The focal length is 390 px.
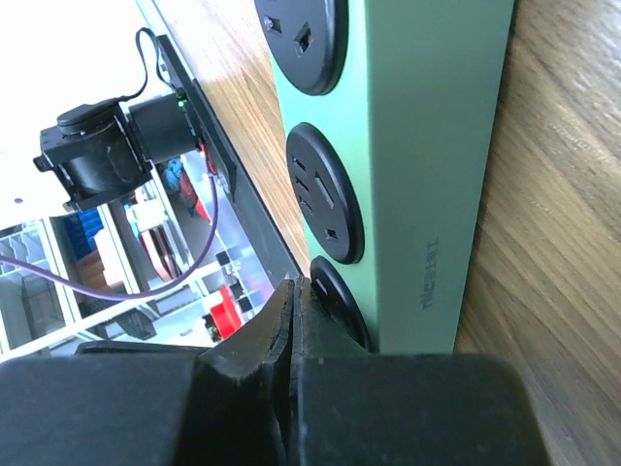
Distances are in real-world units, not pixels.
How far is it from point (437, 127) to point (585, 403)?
0.196 feet

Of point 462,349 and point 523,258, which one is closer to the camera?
point 523,258

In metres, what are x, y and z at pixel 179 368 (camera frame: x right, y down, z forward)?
(-0.012, 0.012, 0.033)

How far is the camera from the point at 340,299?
0.342ft

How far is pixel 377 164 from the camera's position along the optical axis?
0.066 m

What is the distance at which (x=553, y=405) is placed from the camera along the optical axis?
81 millimetres

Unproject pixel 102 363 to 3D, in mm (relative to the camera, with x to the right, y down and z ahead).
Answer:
(-19, 11, 34)

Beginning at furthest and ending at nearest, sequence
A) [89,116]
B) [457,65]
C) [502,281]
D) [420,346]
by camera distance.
[89,116]
[420,346]
[502,281]
[457,65]

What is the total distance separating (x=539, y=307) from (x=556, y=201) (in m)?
0.024

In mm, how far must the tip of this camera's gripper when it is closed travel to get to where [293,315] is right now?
44

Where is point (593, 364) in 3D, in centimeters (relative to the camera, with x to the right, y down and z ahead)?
(5.0, 2.3, 6.7)

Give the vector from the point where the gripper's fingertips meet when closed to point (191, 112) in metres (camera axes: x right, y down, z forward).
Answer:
(-0.122, -0.149, 0.253)

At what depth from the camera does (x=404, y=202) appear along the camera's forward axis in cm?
7.3

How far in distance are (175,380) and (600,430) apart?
0.267 ft

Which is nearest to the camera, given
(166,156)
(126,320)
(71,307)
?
(166,156)

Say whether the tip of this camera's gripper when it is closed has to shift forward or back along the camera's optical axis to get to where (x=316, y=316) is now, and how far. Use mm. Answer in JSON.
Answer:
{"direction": "back", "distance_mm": 48}

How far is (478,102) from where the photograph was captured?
0.065m

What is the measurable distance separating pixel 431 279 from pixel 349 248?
2.2cm

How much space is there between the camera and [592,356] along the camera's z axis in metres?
0.066

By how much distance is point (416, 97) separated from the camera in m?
0.061

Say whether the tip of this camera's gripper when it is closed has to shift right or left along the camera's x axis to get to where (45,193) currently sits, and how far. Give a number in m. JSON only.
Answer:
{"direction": "left", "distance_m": 0.242}

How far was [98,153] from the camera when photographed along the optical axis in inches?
14.02

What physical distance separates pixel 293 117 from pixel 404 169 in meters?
0.038

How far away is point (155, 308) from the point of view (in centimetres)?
309.9

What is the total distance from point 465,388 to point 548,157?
0.148 feet

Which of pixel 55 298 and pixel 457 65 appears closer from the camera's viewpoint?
pixel 457 65

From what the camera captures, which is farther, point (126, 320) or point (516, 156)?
point (126, 320)
